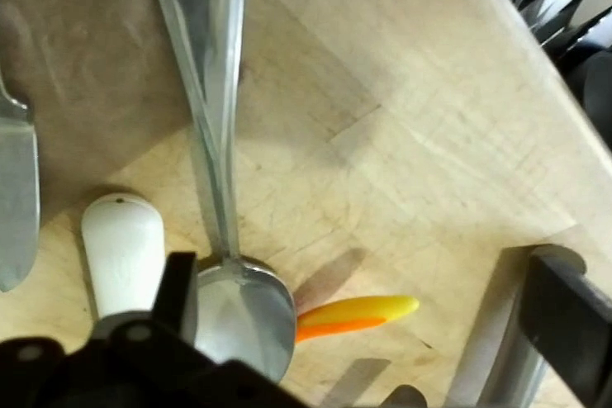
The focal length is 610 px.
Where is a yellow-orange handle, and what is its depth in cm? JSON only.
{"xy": [358, 315], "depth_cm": 24.3}
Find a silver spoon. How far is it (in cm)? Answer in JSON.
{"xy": [244, 319], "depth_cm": 25.7}
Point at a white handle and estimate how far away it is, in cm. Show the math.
Pixel: (121, 252)
Endpoints: (85, 259), (164, 246)
Size in the image = √((164 − 85)² + (259 − 246)²) = 80 px
Real size ≈ 3.0 cm
Depth = focal length × real size ÷ size in the image = 610 × 3.0 ÷ 80 = 22.9 cm
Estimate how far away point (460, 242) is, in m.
0.25
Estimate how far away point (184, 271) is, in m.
0.14
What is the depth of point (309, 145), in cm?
20.8
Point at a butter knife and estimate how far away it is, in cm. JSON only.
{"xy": [6, 194], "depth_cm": 20.8}
